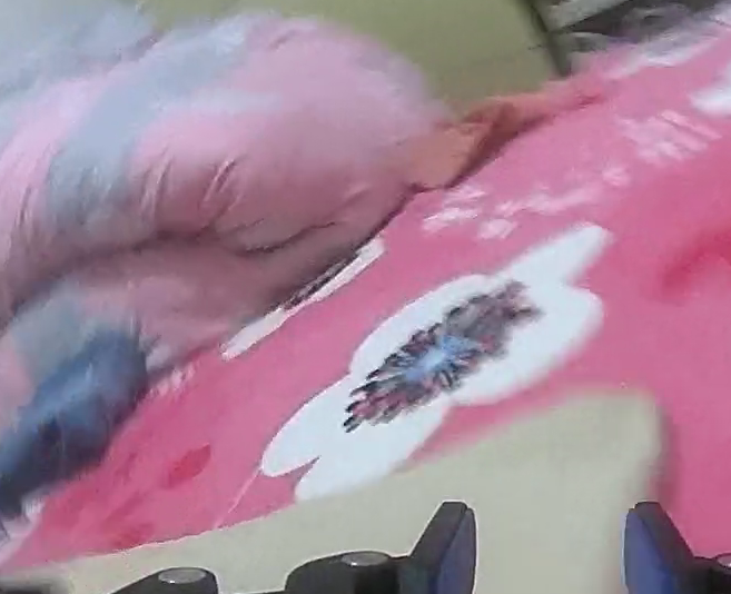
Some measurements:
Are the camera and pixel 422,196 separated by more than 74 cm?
yes
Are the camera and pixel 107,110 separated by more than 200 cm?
no
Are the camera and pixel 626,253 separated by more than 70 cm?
no
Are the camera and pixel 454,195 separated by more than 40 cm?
yes
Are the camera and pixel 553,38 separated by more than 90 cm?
yes
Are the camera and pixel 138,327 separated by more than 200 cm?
no
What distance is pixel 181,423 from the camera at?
75.7 cm
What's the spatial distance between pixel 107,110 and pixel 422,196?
41.7 cm
